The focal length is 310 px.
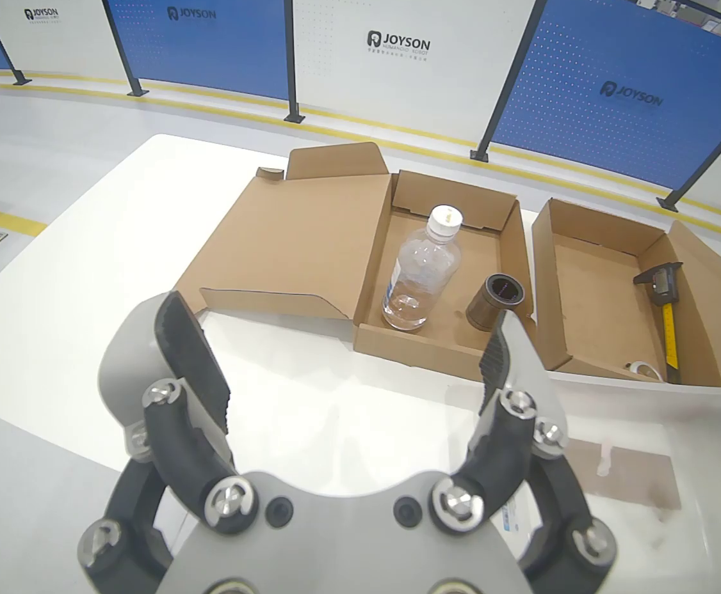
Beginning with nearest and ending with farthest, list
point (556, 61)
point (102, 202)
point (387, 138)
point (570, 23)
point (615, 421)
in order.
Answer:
point (615, 421), point (102, 202), point (570, 23), point (556, 61), point (387, 138)

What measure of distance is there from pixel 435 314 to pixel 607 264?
35.8 cm

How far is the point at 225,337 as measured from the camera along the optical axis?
39.3cm

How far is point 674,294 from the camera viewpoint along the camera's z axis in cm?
45.4

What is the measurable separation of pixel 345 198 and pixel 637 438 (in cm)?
51.8

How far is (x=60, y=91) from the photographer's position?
7.877 ft

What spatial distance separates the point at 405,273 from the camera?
34.0 centimetres

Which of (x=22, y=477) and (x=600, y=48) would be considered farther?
(x=600, y=48)

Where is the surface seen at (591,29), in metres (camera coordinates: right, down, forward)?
(1.279, -1.478, 1.594)

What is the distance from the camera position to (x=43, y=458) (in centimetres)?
82.4

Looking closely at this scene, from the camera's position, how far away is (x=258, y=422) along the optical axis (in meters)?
0.340

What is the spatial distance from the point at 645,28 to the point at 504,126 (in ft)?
2.828

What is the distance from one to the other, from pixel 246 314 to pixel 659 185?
2.975m

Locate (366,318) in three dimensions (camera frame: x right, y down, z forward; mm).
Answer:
(9, 31, 430)

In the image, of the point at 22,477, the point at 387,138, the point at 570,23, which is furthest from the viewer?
the point at 387,138

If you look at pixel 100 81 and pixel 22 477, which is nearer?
pixel 22 477

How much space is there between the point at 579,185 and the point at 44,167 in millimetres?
3615

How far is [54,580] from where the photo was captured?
67.1cm

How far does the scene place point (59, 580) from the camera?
2.214ft

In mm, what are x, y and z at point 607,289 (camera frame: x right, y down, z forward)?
(412, -13, 515)

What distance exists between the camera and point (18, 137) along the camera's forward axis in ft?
6.384

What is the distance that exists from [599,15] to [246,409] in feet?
8.152

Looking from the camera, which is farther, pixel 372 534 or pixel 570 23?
pixel 570 23
